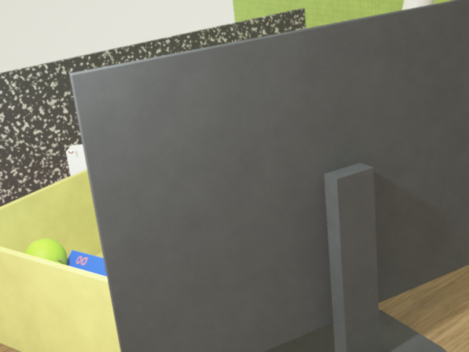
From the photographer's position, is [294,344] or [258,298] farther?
[294,344]

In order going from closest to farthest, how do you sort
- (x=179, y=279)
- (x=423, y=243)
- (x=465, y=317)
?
(x=179, y=279), (x=423, y=243), (x=465, y=317)

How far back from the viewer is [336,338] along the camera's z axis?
2.944 ft

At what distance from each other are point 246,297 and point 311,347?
195 mm

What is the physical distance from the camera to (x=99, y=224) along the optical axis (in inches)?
27.53

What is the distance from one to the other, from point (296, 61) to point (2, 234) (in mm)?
634

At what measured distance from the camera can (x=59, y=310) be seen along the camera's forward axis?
94.0 cm

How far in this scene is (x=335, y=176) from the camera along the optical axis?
81.4cm

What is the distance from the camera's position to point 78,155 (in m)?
1.41

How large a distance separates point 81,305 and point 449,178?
0.52 m

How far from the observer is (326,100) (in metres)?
0.80

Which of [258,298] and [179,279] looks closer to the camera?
[179,279]

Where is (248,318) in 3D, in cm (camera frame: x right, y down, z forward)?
(1.6, 17.1, 82.5)

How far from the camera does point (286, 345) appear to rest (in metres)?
0.97

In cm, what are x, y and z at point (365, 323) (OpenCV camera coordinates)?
(16.9, 19.0, 88.8)

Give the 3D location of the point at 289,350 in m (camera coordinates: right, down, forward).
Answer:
(0.076, 0.242, 0.958)

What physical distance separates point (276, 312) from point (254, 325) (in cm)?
3.3

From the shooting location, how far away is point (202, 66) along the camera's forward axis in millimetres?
713

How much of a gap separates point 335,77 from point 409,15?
0.413 feet

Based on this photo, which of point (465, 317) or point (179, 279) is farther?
point (465, 317)

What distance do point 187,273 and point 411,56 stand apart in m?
0.38

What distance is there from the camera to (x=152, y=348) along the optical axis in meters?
0.77

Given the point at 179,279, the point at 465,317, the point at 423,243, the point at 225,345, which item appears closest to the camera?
the point at 179,279
